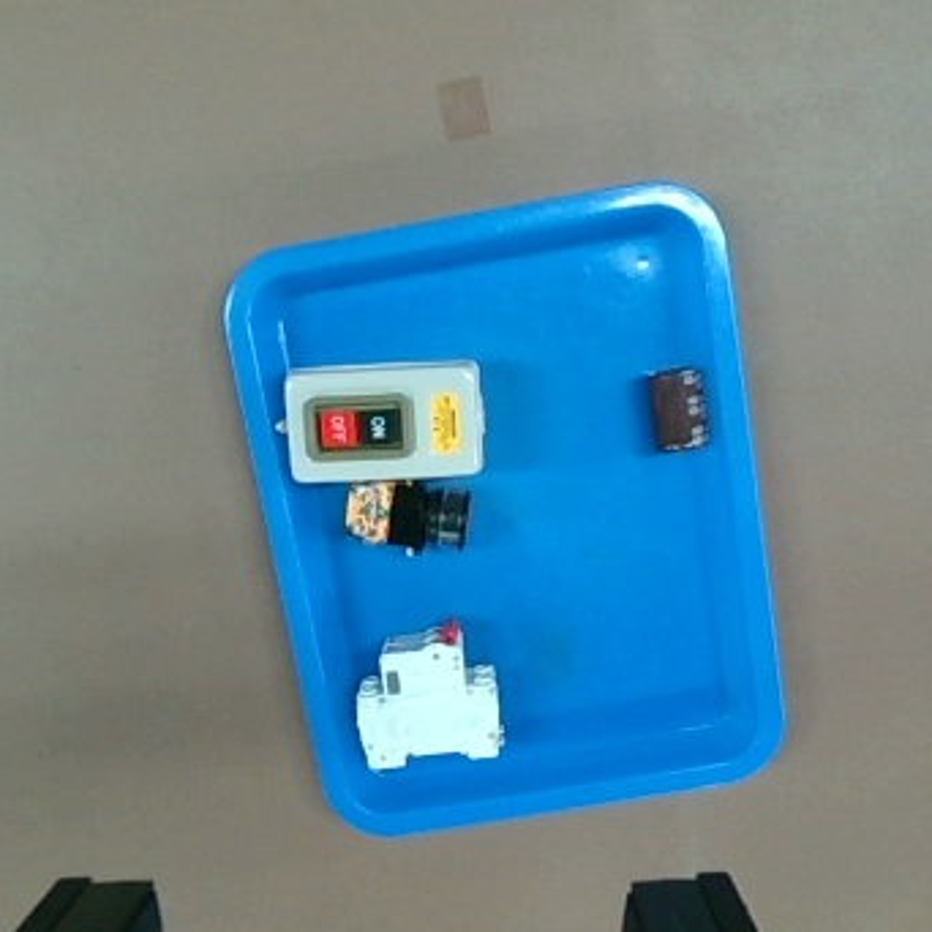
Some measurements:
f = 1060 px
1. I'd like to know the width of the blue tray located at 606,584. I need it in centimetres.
about 26.1 cm
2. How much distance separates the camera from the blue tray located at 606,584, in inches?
about 23.9 in
